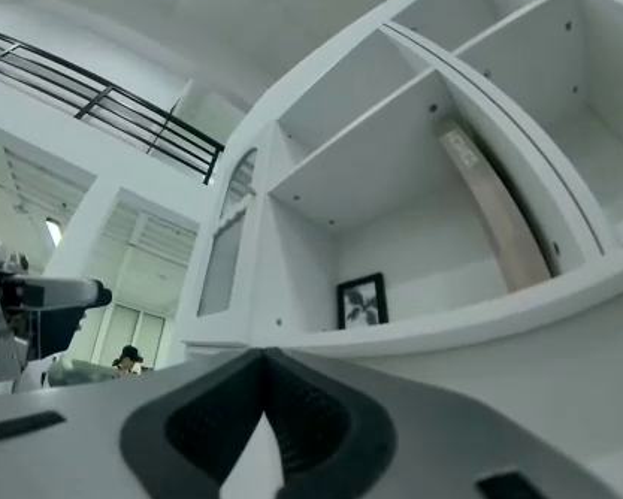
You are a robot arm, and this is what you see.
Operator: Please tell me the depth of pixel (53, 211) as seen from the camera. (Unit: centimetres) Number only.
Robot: 172
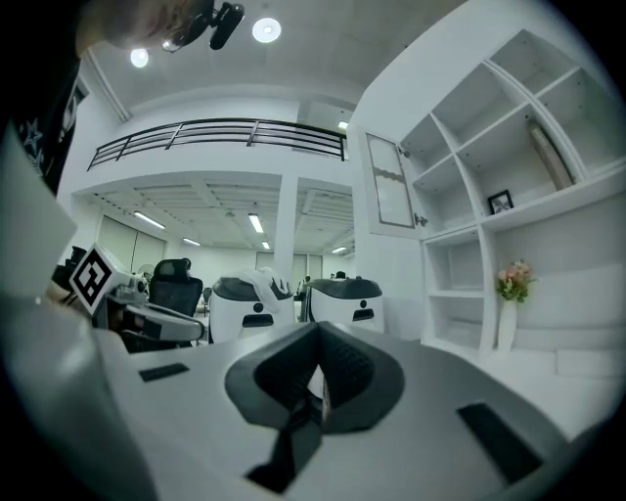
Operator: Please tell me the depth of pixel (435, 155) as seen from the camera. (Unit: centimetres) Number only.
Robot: 70
